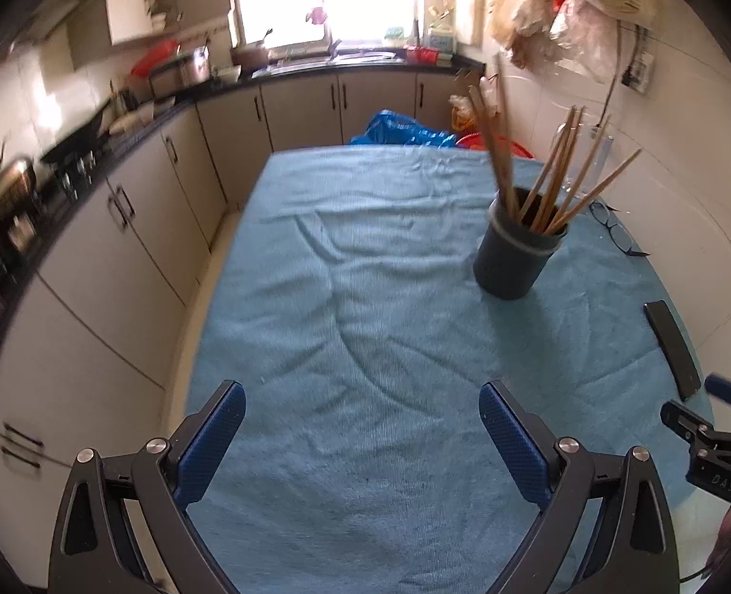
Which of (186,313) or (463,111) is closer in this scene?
(463,111)

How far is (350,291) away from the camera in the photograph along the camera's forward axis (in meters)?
0.306

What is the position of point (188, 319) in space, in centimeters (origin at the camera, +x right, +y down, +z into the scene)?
(-79.1, 9.7, 113.3)

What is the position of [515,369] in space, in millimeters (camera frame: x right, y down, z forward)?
(144, 69, 248)

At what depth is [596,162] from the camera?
38.7 centimetres

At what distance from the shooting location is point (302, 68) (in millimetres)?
1030

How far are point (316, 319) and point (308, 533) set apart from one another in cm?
19.9

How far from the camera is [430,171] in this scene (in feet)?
1.531

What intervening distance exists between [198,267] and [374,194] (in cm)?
116.7

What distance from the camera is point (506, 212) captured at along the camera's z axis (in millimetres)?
246

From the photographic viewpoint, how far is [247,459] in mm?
198

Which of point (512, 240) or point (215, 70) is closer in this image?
point (512, 240)

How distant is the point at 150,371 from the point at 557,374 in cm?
113.1

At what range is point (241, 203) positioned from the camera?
1584 millimetres

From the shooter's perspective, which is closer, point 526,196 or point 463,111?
point 526,196

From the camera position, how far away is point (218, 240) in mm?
1467

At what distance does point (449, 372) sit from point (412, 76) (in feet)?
4.520

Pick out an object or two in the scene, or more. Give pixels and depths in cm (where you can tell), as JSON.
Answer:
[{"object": "black phone", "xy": [671, 349]}, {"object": "dark round holder", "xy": [517, 256], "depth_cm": 24.9}]
